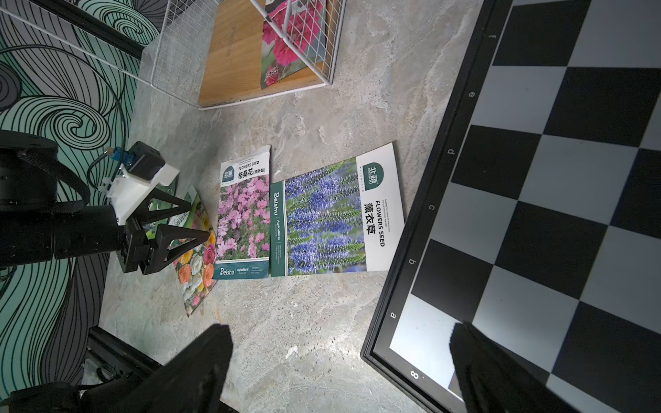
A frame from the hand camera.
Sideways and up-down adjustment to point the claw at the black-framed chessboard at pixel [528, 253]? -> 113 millimeters to the right / 2 millimeters up
how far forward along the gripper's pointing direction is the black-framed chessboard relative to the finger tips -> 49 millimeters
